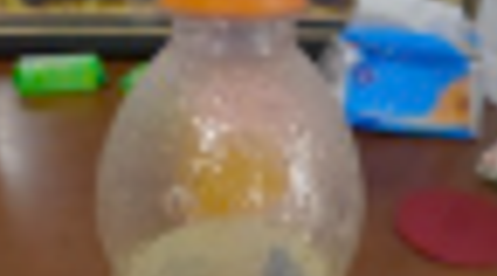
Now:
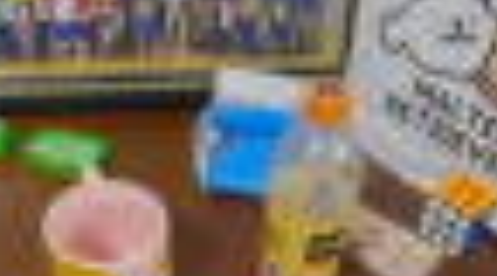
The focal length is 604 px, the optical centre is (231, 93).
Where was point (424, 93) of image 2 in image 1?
out of view
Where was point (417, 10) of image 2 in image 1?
out of view
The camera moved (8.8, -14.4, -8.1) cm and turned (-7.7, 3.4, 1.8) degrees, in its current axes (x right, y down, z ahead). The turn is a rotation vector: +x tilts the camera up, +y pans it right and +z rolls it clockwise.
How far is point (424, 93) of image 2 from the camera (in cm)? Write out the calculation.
Same point in image 1: out of view, so can't triangulate
Depth by eye ~ 59.0 cm
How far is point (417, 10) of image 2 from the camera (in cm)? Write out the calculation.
Same point in image 1: out of view, so can't triangulate
Depth by eye ~ 56.9 cm
